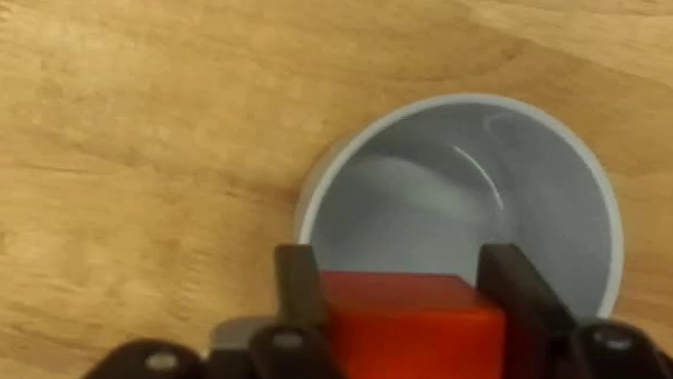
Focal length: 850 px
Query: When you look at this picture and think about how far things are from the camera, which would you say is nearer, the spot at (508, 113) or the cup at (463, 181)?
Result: the spot at (508, 113)
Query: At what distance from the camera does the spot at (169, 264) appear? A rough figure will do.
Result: 27 cm
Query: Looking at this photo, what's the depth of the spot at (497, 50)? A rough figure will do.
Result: 29 cm
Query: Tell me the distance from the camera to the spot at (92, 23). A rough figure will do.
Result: 26 cm
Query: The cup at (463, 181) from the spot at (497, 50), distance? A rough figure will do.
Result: 4 cm
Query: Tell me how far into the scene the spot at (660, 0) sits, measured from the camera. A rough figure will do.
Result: 29 cm
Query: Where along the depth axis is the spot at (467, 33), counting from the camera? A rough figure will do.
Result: 28 cm
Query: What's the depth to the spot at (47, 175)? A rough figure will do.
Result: 26 cm
